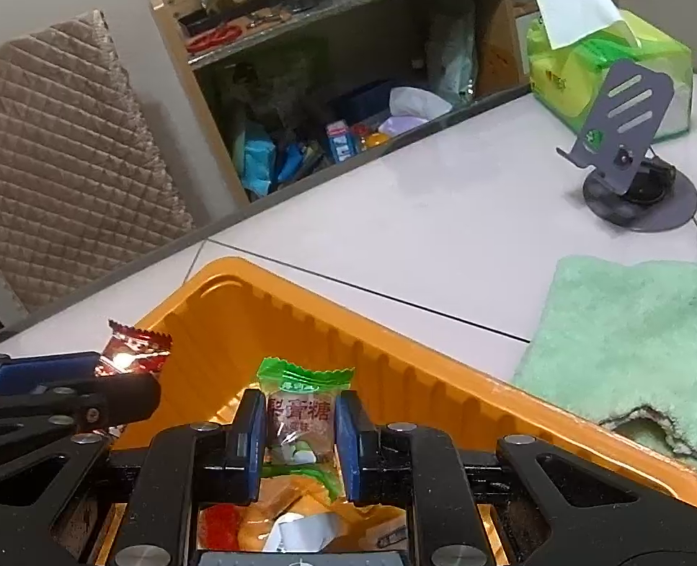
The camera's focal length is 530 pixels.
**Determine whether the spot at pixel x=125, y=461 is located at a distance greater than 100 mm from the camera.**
No.

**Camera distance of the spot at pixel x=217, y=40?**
749 mm.

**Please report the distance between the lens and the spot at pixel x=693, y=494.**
137 mm.

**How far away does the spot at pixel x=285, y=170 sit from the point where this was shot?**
959 mm.

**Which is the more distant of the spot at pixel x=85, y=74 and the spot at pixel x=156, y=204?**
The spot at pixel x=156, y=204.

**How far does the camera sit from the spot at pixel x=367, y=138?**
1004 mm.

